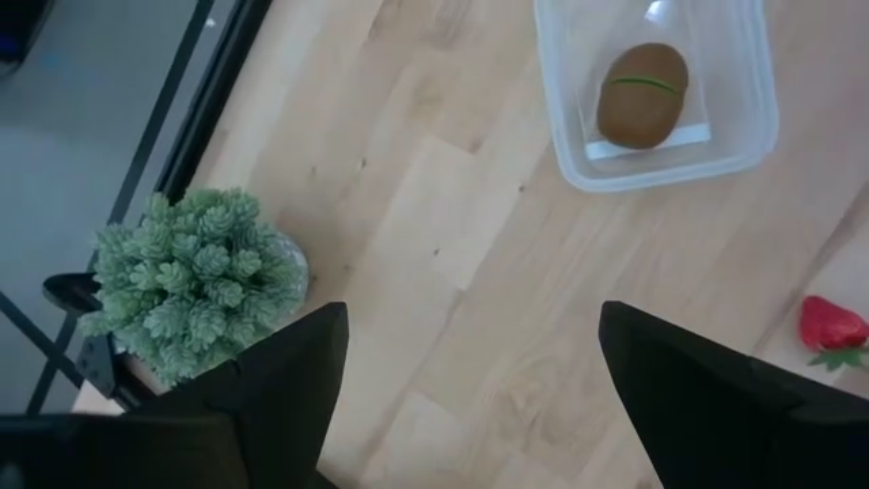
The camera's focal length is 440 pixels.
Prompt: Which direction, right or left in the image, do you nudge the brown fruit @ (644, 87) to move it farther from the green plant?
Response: Right

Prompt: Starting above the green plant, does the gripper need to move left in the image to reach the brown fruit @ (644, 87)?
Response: No

